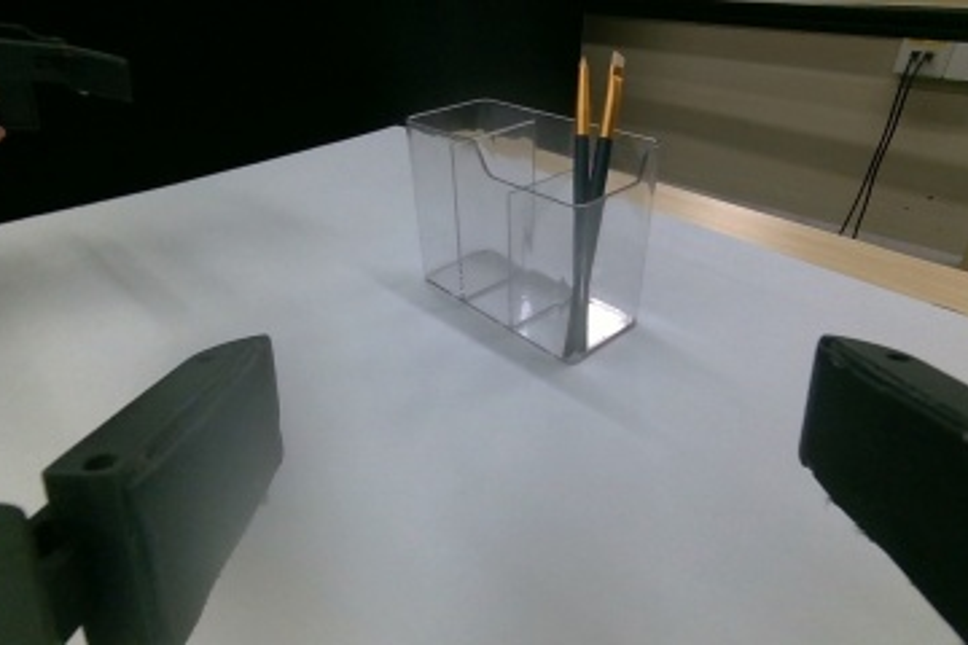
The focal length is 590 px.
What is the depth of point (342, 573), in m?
0.201
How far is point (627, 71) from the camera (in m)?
1.616
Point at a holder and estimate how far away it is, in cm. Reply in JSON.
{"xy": [533, 253], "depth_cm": 27.8}
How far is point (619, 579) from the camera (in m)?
0.197
